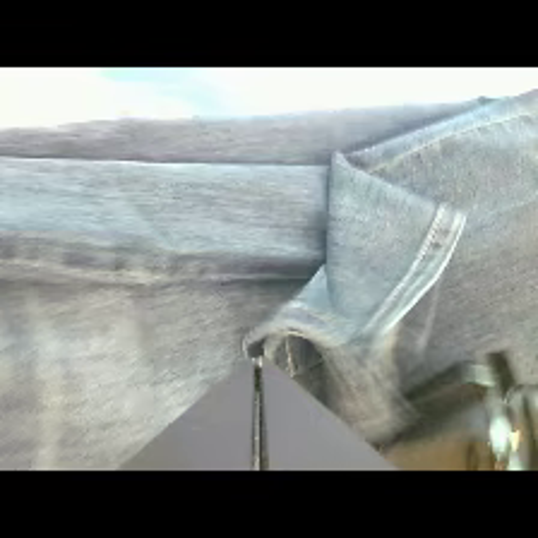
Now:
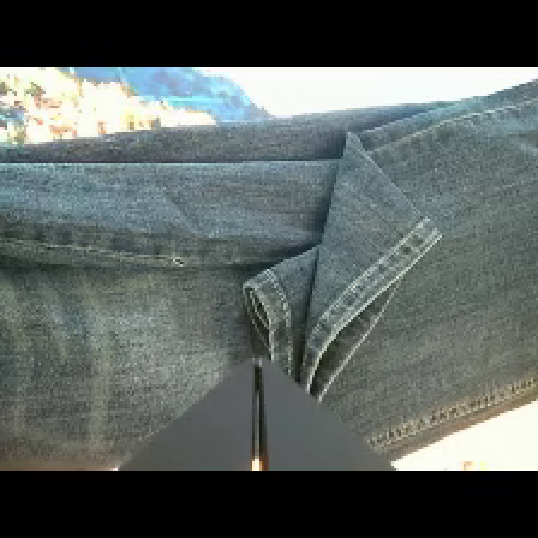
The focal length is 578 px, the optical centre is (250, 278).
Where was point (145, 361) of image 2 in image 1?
[102, 393]
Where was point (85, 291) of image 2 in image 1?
[31, 310]
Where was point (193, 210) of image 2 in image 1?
[161, 221]
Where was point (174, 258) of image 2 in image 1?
[138, 274]
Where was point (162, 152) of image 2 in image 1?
[127, 147]
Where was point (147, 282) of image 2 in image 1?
[107, 300]
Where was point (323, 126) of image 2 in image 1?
[313, 125]
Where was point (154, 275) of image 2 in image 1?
[115, 292]
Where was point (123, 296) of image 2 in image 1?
[78, 316]
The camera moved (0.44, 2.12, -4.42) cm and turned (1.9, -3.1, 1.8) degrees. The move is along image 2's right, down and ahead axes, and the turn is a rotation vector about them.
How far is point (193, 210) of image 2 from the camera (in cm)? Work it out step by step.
In image 1: (161, 221)
Lens distortion: small
Without the rotation = (161, 221) rotated by (-1.9, 3.1, -1.8) degrees = (192, 243)
Parallax in y = 243 - 210 = 33 px
Pixels from centre = 243 - 278 = -35 px
Depth = (focal length * move down - pixels from centre * move ahead) / parallax = (578 * 2.12 - (-35) * (-4.42)) / 33 = (1225.36 - 154.7) / 33 = 1070.66 / 33 = 32.4 cm
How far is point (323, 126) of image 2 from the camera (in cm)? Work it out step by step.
In image 1: (313, 125)
Lens distortion: small
Without the rotation = (313, 125) rotated by (-1.9, 3.1, -1.8) degrees = (340, 142)
Parallax in x = 340 - 323 = 17 px
Pixels from centre = 340 - 250 = 90 px
Depth = (focal length * move right - pixels from centre * move ahead) / parallax = (578 * 0.44 - 90 * (-4.42)) / 17 = (254.32 - (-397.8)) / 17 = 652.12 / 17 = 38.4 cm
